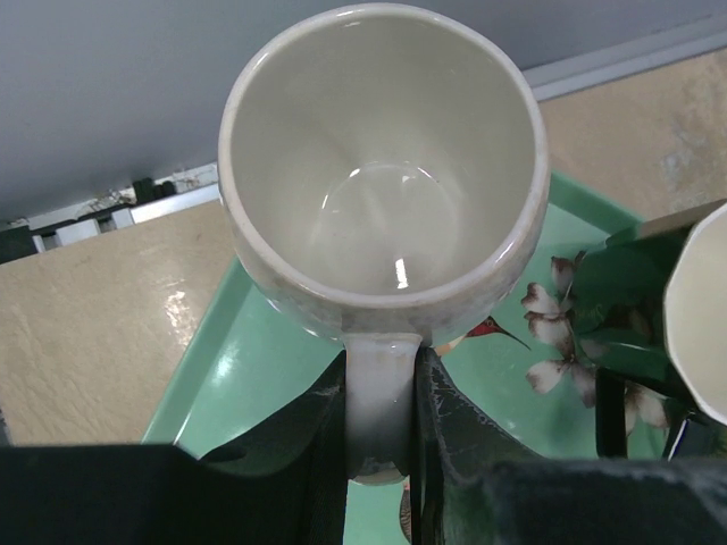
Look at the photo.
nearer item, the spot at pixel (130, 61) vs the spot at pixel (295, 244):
spot at pixel (295, 244)
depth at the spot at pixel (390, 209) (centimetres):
15.9
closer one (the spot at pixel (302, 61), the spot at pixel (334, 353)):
spot at pixel (302, 61)
